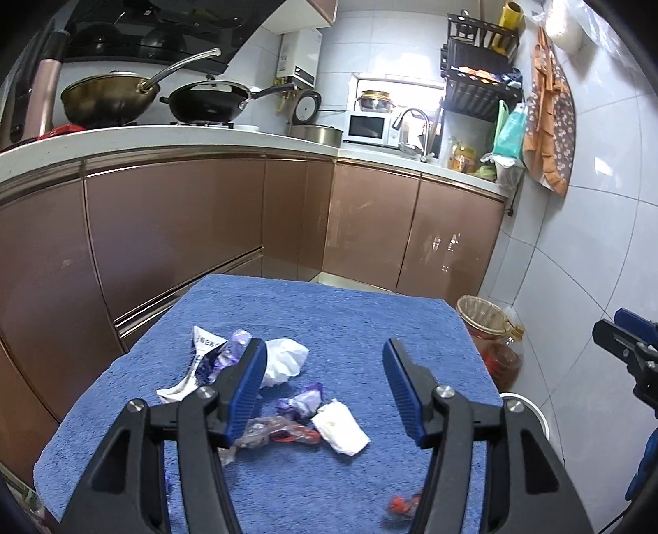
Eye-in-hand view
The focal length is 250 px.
How far off is the purple wrapper seen at [308, 400] from the point at [344, 405]? Answer: Close to 5.5 centimeters.
Where in the image do you see a crumpled white tissue, and how far from the camera (in cm)? Answer: [286, 361], 29.9 centimeters
Is the torn white-and-blue wrapper in front of the point at [476, 140], as seen from the camera? Answer: Yes
